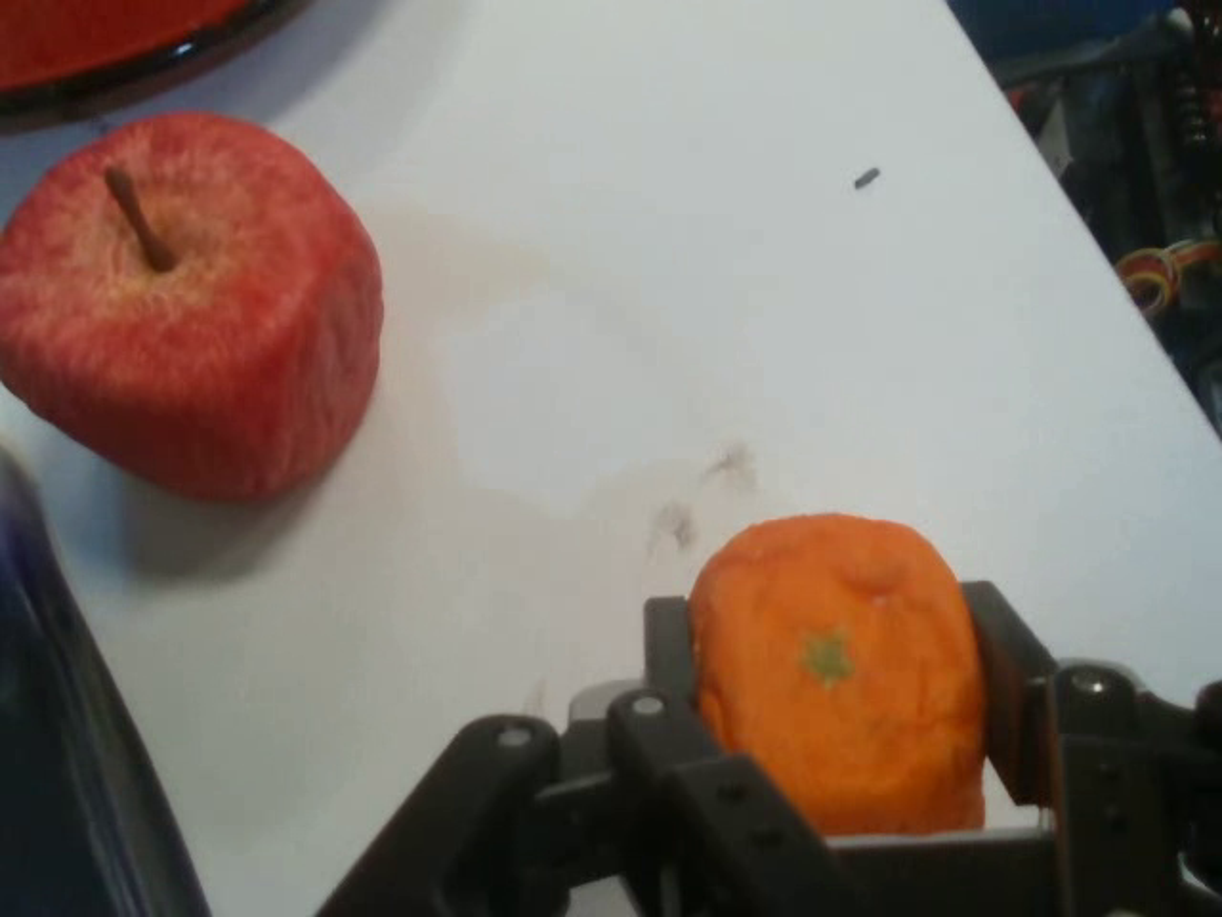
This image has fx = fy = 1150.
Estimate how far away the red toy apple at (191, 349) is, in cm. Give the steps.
Real span ≈ 7.6 cm
Edge pixels: (191, 113), (191, 497)
Span in pixels = 497 − 113 = 384 px
Depth = focal length × real span ÷ span in pixels = 1150 × 7.6 ÷ 384 = 22.8 cm
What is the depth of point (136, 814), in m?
0.209
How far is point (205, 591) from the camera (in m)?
0.250
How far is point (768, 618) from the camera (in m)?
0.163
